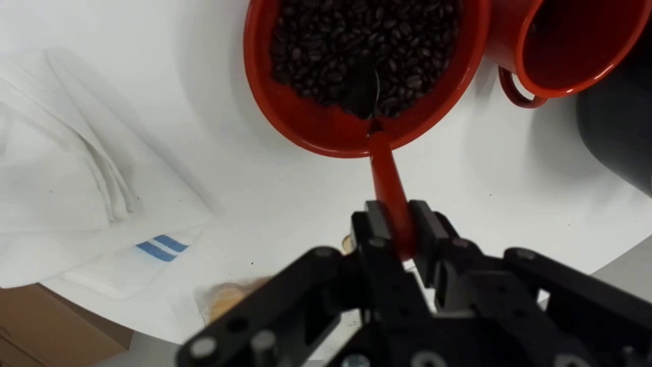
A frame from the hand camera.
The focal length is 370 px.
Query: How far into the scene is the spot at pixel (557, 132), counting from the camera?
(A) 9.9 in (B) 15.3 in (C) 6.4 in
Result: (B) 15.3 in
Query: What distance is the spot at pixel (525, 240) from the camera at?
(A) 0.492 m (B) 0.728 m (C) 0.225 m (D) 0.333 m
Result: (A) 0.492 m
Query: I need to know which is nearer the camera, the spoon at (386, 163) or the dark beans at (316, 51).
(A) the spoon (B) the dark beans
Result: (A) the spoon
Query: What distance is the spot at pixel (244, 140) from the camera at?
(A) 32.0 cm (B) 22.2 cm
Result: (A) 32.0 cm
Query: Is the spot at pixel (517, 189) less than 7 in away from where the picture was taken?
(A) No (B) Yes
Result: (A) No
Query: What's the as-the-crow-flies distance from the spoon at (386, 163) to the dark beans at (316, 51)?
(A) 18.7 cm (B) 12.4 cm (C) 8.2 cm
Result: (B) 12.4 cm
